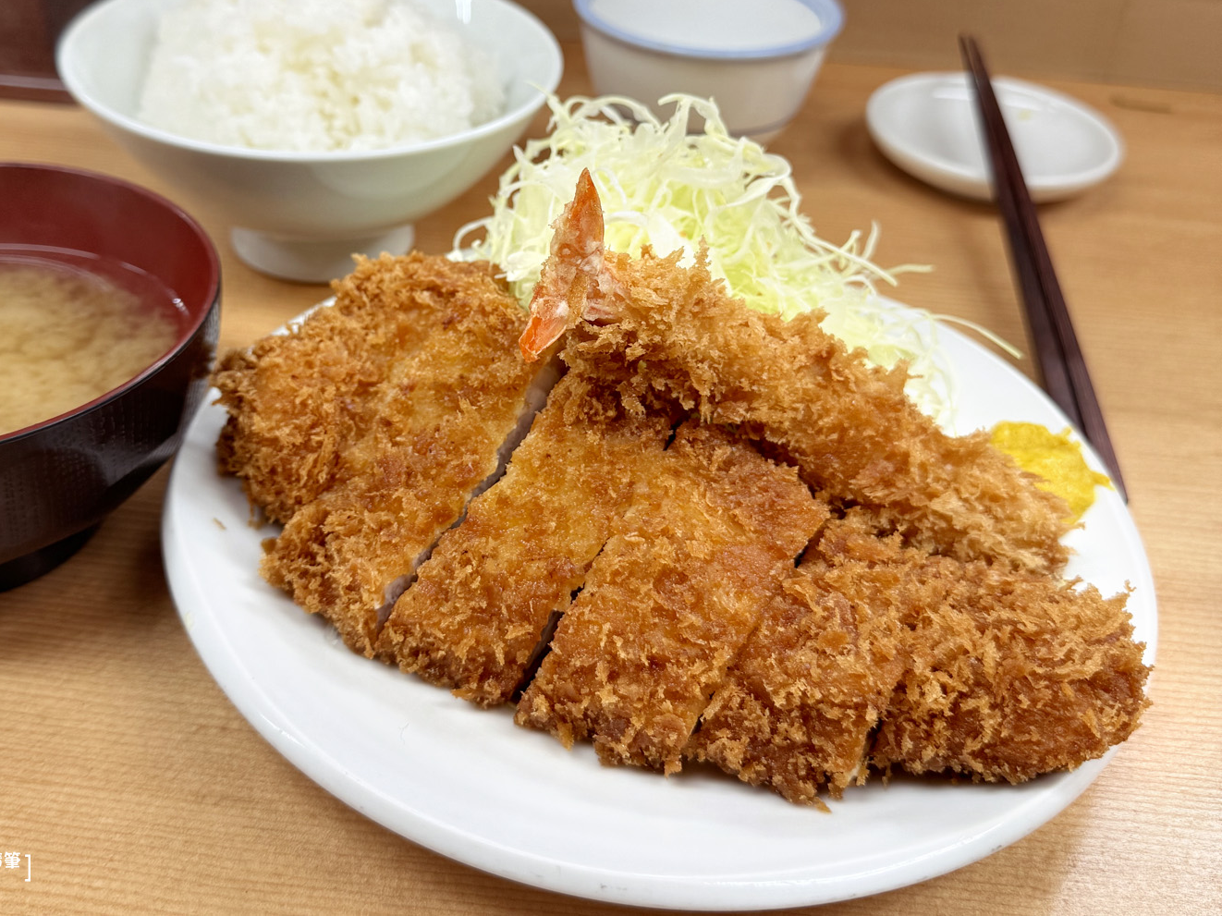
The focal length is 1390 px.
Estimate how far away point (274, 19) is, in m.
0.423
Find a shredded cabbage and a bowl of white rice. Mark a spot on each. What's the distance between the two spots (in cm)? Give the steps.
Shredded cabbage: at (706, 211), depth: about 37.7 cm
Bowl of white rice: at (311, 95), depth: about 41.4 cm
Gap in the image plane: about 12.0 cm
Depth gap = 41.4 - 37.7 = 3.7 cm
Straight-line distance = sqrt(gap in the image plane^2 + depth gap^2) = sqrt(12.0^2 + 3.7^2) = 12.6 cm
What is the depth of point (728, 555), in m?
0.294
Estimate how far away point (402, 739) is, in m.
0.276
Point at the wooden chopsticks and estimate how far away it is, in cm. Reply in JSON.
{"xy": [1036, 277], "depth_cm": 40.9}
